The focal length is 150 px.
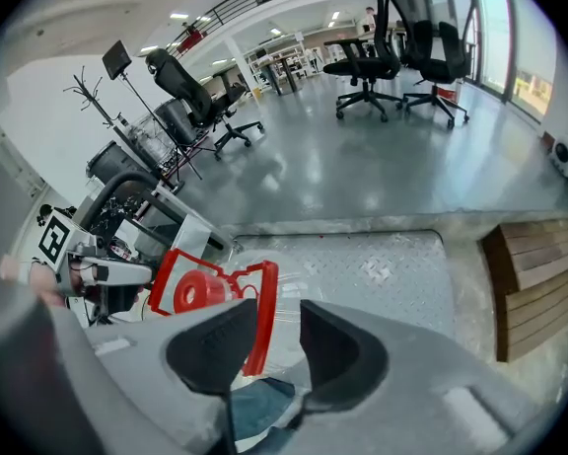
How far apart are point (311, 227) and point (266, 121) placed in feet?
5.456

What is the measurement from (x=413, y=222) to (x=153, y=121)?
307.8cm

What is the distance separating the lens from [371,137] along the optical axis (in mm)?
814

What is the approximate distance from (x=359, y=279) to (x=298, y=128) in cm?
129.2

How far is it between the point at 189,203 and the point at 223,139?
0.804 meters

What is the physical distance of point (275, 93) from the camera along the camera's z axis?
284.0 centimetres

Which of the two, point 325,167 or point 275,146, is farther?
point 275,146

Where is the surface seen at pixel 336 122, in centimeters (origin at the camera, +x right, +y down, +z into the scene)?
(44.9, -87.0, 105.1)

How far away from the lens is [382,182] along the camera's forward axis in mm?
615

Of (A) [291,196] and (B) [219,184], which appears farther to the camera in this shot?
(B) [219,184]

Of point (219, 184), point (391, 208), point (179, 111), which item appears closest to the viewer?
point (391, 208)

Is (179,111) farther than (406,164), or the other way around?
(179,111)

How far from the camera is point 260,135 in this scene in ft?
4.554

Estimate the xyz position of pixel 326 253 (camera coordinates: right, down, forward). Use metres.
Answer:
(0.191, 0.114, 0.644)

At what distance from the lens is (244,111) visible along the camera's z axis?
2.646m

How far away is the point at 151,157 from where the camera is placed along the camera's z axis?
5.292 ft

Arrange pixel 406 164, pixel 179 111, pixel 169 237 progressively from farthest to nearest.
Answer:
pixel 179 111
pixel 169 237
pixel 406 164

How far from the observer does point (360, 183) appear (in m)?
0.656

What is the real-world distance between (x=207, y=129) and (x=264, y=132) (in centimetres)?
217.8

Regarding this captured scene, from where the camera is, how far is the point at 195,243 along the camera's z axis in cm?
56.0

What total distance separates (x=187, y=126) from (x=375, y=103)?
2889 millimetres

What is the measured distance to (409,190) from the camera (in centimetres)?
54.1

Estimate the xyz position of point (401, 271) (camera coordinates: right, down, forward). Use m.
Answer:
(0.459, 0.173, 0.483)
